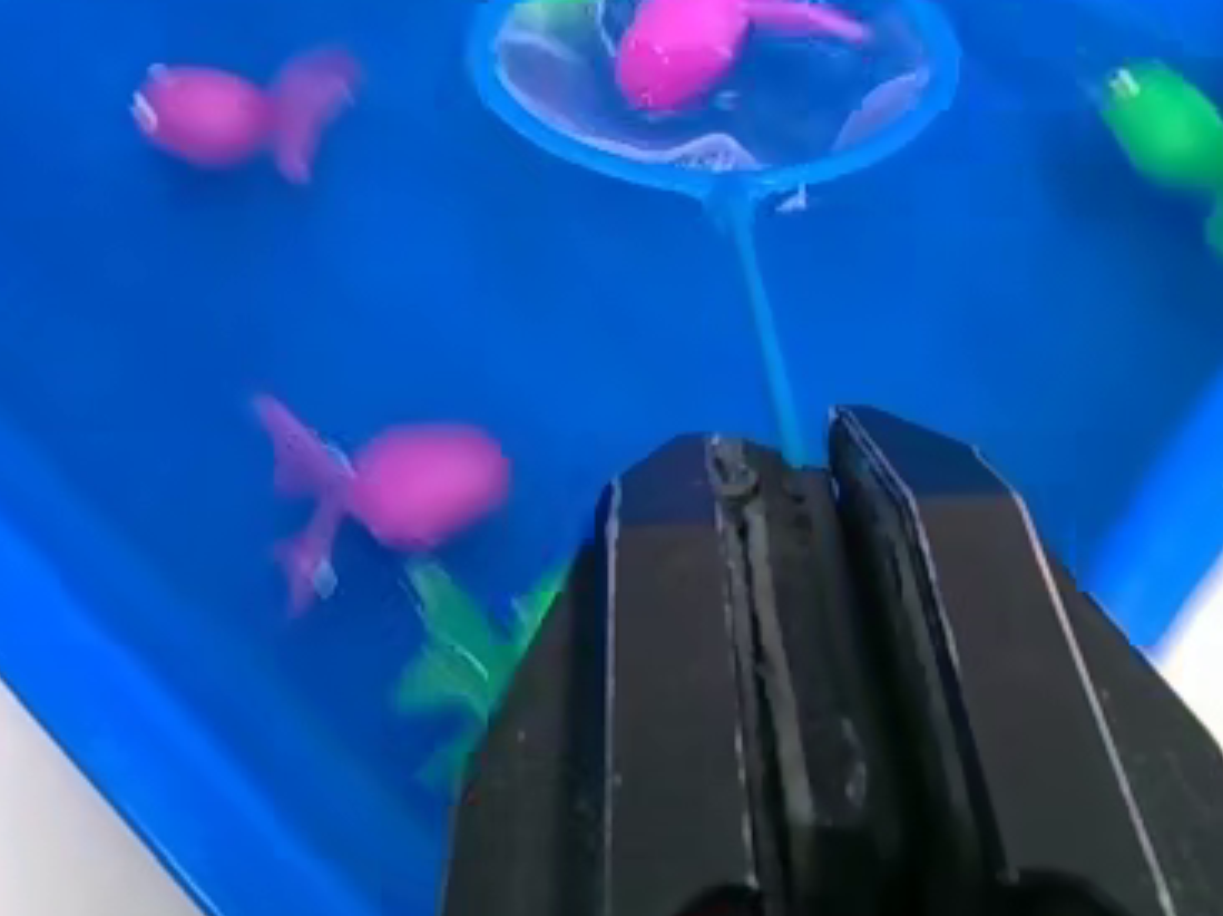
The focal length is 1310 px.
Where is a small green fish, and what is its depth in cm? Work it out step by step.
Pixel: (1164, 125)
Edge pixels: (1112, 73), (1221, 182)
Apparent size = sqrt((1221 - 1112)**2 + (182 - 73)**2) = 154 px
Real size ~ 2.5 cm
Distance = focal length * real size / apparent size = 1310 * 2.5 / 154 = 21.3 cm
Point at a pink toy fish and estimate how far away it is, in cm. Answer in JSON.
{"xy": [690, 25], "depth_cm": 20.5}
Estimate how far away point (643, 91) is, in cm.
20.7
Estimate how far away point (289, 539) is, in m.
0.197
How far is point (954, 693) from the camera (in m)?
0.062
